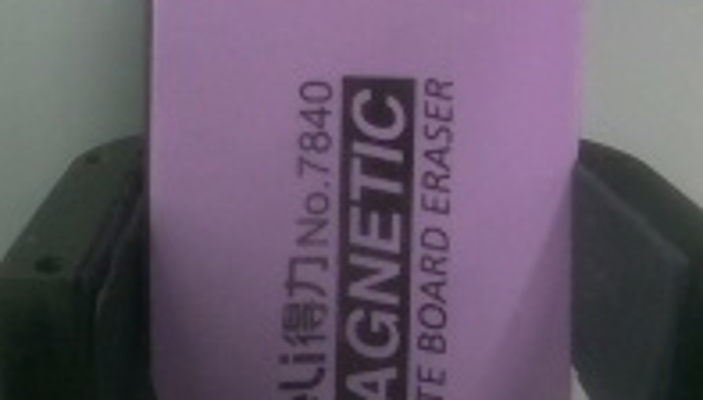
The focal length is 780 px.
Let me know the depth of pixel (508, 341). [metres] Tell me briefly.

Roughly 0.083 m.

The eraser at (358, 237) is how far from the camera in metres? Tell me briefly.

Roughly 0.080 m from the viewpoint.

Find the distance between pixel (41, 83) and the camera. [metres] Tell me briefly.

Roughly 0.091 m.

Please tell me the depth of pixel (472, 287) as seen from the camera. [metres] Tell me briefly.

0.082 m from the camera.

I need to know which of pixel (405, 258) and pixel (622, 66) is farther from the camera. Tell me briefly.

Pixel (622, 66), by depth.

